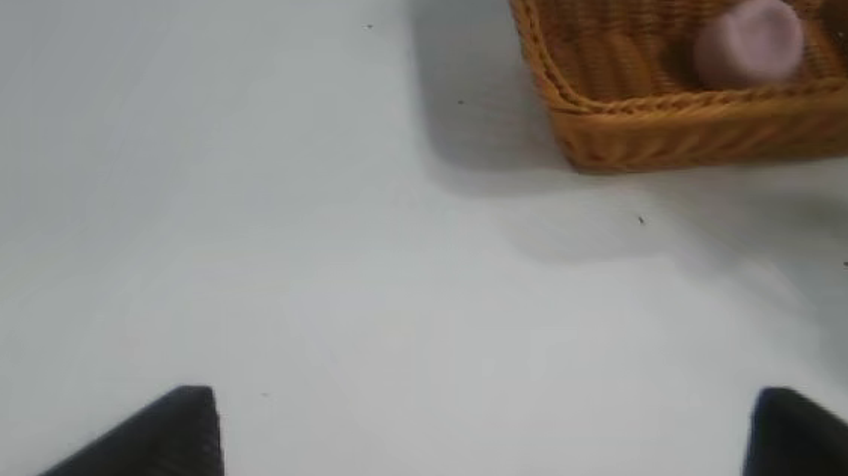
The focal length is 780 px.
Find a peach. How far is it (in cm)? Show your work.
Location: (749, 41)
Edges: (695, 42), (805, 42)
Span in pixels = 805 - 695 = 110 px
Real span ≈ 6.1 cm
Depth = focal length × real span / span in pixels = 780 × 6.1 / 110 = 43.3 cm
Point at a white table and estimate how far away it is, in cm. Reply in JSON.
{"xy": [330, 271], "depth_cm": 39.7}
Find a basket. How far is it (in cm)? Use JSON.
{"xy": [633, 112], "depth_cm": 36.9}
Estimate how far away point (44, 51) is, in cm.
48.4
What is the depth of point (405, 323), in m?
0.380
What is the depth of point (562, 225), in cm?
41.8
